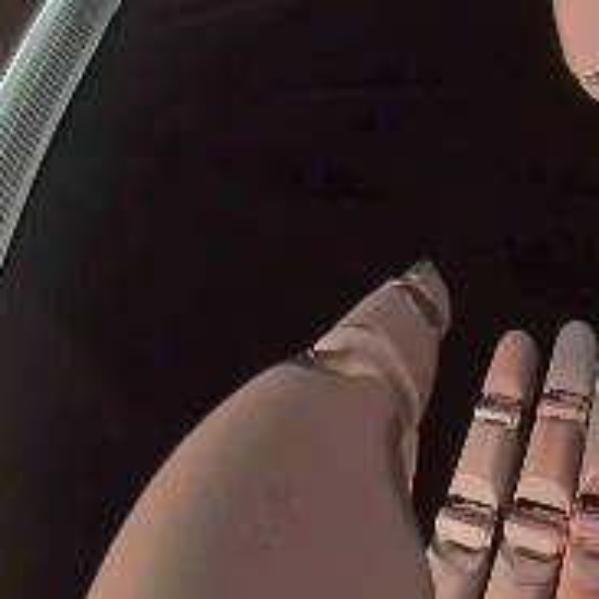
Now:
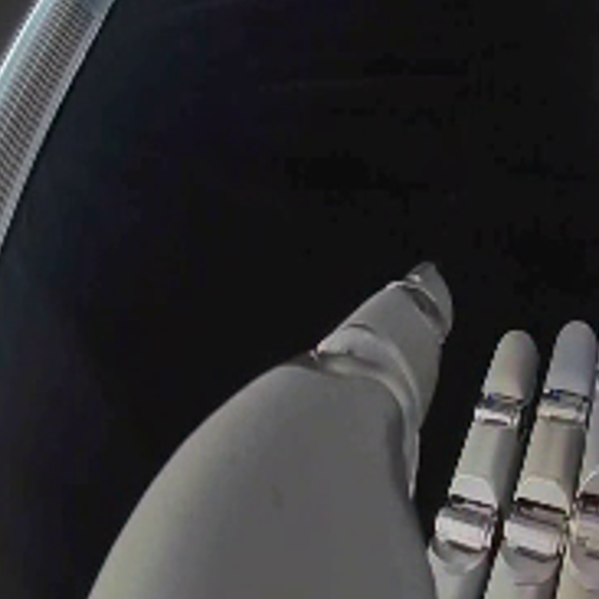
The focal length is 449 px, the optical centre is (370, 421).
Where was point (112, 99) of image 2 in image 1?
[114, 112]
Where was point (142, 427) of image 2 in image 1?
[145, 437]
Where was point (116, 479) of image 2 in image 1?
[119, 489]
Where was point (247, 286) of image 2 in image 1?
[248, 296]
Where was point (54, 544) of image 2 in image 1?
[57, 554]
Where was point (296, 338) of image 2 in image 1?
[294, 340]
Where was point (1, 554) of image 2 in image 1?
[5, 564]
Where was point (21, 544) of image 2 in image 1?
[25, 555]
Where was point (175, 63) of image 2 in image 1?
[175, 76]
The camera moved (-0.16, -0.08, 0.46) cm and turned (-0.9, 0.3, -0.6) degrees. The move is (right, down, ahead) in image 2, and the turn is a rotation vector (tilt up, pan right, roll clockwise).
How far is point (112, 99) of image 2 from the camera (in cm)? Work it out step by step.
In image 1: (114, 112)
Lens distortion: too large to triangulate
Estimated depth: about 95.8 cm
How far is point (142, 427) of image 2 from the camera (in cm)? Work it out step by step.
In image 1: (145, 437)
Lens distortion: too large to triangulate
Estimated depth: about 74.7 cm
